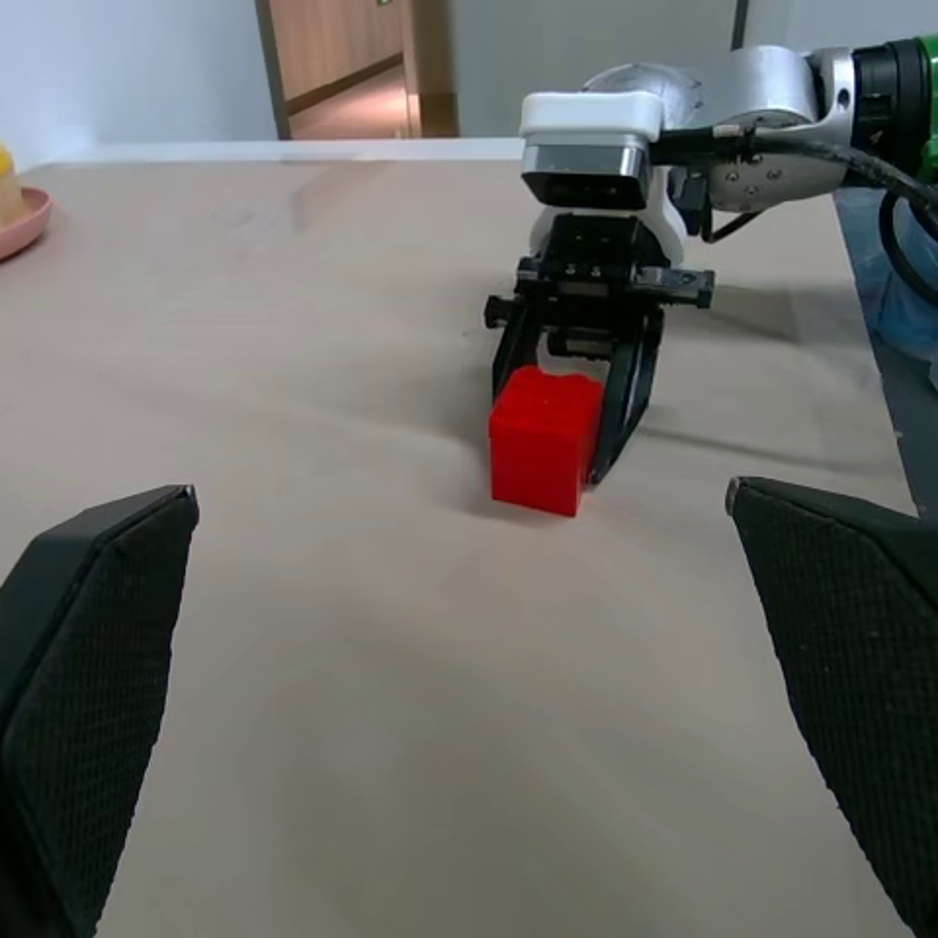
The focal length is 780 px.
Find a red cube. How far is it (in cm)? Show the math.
Pixel: (548, 440)
Opposite edges: (528, 508), (552, 375)
Size in pixels = sqrt((552 - 528)^2 + (508 - 375)^2) = 135 px
Physical size ≈ 4.7 cm
Depth = focal length * physical size / size in pixels = 780 * 4.7 / 135 = 27.2 cm
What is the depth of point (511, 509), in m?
0.274
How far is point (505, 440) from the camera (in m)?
0.257
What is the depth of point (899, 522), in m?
0.077
